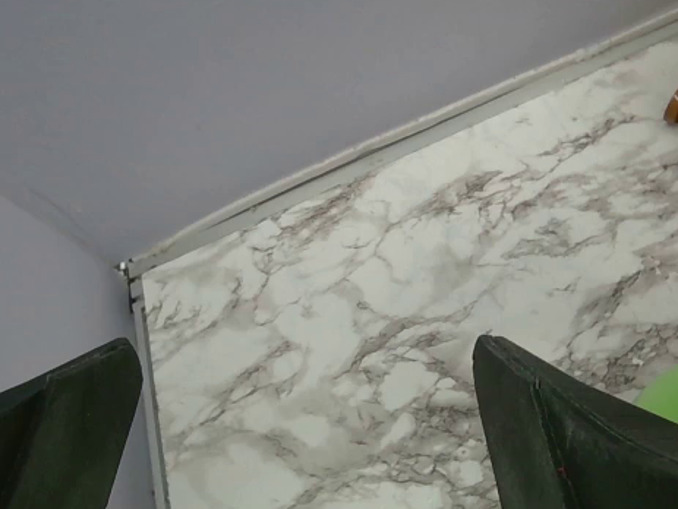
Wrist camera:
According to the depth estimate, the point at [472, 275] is 56.9 cm from the camera.
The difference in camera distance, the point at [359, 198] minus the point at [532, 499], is 54.6 cm.
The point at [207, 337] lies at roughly 63.6 cm from the camera.
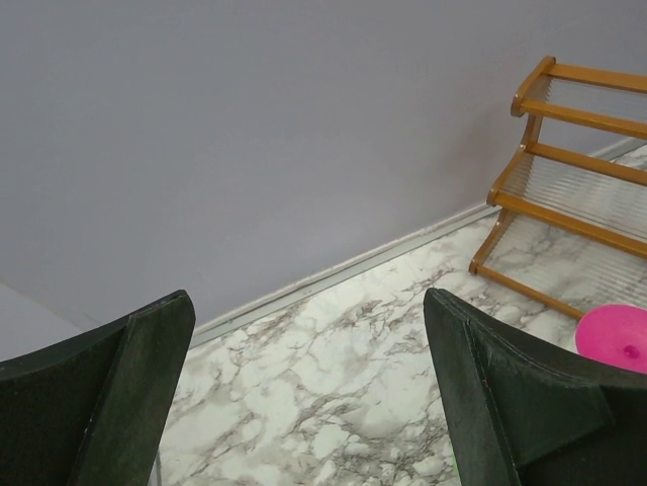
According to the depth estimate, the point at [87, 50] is 39.6 cm from the camera.
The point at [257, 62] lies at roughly 46.2 cm from the camera.
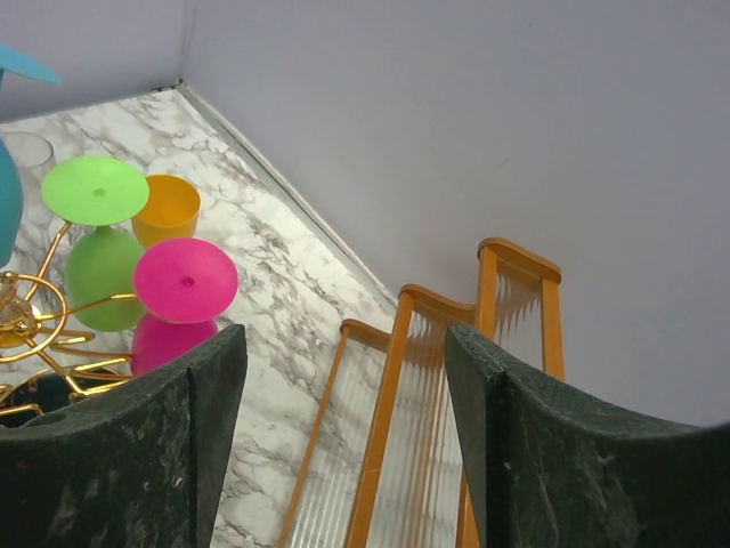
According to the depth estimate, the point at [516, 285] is 54.9 cm from the camera.
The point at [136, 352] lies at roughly 41.0 cm from the camera.
